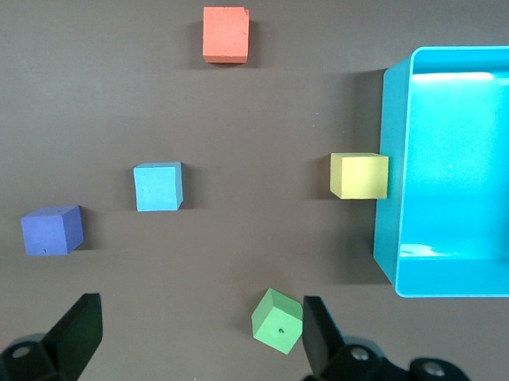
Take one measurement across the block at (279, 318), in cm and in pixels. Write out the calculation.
Real span ≈ 7.9 cm
Edge pixels: (265, 344), (290, 299)
Apparent span = √((290 − 265)² + (344 − 299)²) = 51 px
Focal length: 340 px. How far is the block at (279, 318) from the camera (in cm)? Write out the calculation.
Depth = focal length × real span ÷ apparent span = 340 × 7.9 ÷ 51 = 52.7 cm
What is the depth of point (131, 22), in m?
0.501
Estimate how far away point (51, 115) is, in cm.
52.7
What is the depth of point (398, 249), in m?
0.446
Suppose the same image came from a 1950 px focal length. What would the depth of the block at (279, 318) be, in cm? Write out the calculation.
Depth = focal length × real span ÷ apparent span = 1950 × 7.9 ÷ 51 = 302.1 cm
